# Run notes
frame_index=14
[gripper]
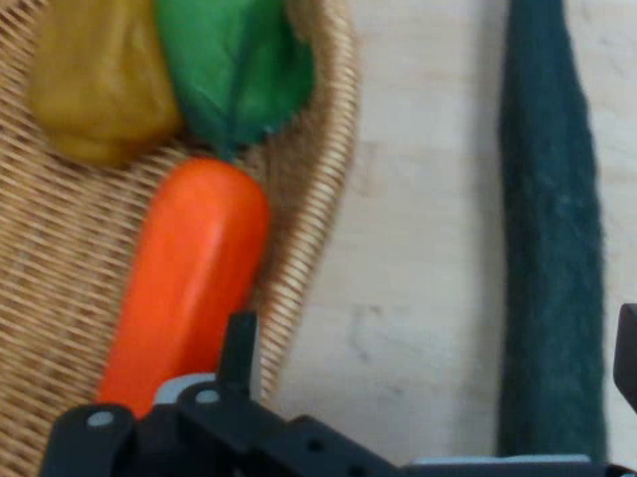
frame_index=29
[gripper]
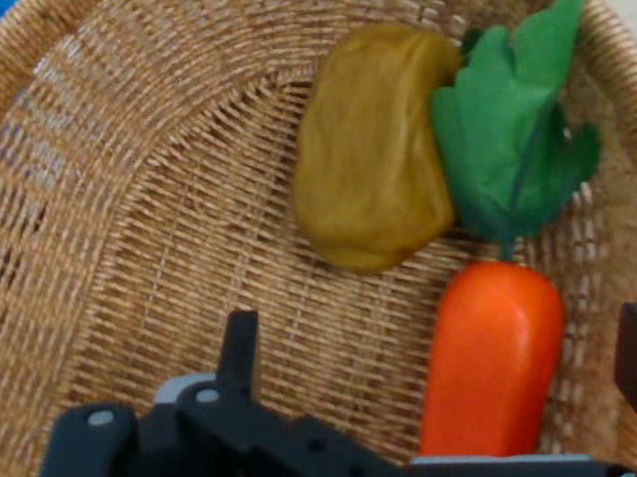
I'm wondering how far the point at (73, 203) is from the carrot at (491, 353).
Between the carrot at (491, 353) and the point at (73, 203), the distance is 0.191 m.
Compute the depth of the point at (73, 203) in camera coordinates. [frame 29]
The distance between the lens and the point at (73, 203) is 0.349 m.
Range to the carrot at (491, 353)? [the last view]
The carrot at (491, 353) has a depth from the camera of 0.264 m.
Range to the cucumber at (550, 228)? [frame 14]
The distance from the camera to the cucumber at (550, 228) comes out to 0.272 m.
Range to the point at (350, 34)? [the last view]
The depth of the point at (350, 34) is 0.302 m.
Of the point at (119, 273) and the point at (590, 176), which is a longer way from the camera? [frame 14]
Of the point at (119, 273) and the point at (590, 176), the one sitting further away is the point at (119, 273).
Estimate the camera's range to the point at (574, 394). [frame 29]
From the lens, the point at (574, 394) is about 0.278 m away.
